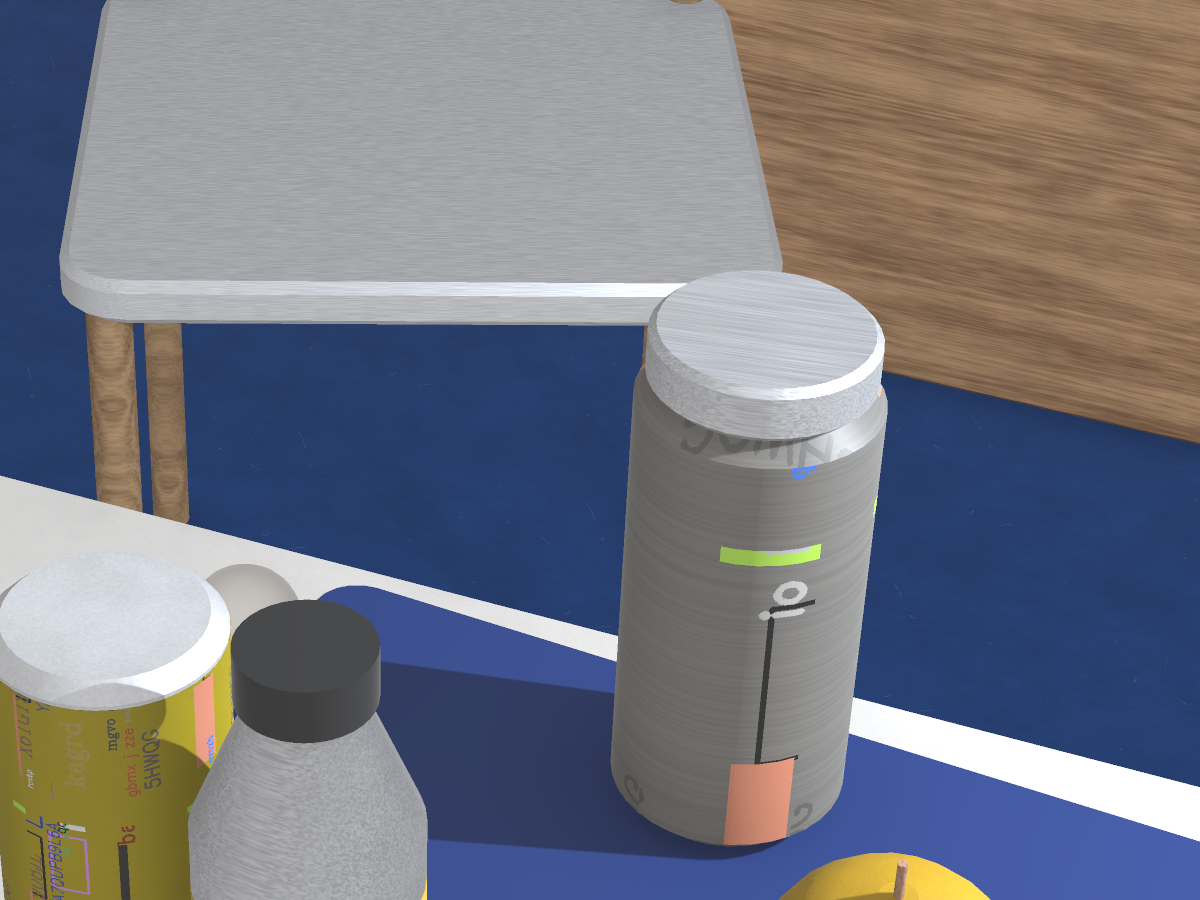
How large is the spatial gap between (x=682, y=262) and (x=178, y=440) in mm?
621

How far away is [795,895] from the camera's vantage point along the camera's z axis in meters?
0.688

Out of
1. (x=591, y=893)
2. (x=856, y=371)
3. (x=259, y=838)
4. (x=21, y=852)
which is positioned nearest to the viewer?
(x=259, y=838)

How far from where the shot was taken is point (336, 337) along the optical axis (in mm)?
2559

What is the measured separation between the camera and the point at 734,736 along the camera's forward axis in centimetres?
74.7

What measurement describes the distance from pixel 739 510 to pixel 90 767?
17.4 cm

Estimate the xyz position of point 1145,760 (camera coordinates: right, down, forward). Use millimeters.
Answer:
(396, 226, 2139)

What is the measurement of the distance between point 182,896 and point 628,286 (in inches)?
45.02

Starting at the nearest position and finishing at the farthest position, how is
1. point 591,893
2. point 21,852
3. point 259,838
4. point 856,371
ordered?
point 259,838, point 21,852, point 856,371, point 591,893

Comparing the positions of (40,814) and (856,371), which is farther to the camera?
(856,371)

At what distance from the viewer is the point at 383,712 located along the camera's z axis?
0.815m

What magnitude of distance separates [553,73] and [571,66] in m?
0.017

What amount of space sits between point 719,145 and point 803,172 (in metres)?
0.563

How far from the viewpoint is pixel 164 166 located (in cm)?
186.2

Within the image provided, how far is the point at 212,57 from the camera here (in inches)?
78.23

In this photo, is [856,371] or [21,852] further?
[856,371]

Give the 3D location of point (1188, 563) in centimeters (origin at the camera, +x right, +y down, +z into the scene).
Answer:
(46.8, 9.0, 234.2)

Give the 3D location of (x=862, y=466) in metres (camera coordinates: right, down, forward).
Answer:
(0.064, 0.004, 0.714)

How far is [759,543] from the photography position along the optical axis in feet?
2.339

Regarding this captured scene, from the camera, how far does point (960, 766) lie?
0.808 m

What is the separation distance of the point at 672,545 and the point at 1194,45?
1664mm

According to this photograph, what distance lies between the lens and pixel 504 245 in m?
1.800

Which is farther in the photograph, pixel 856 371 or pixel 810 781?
pixel 810 781
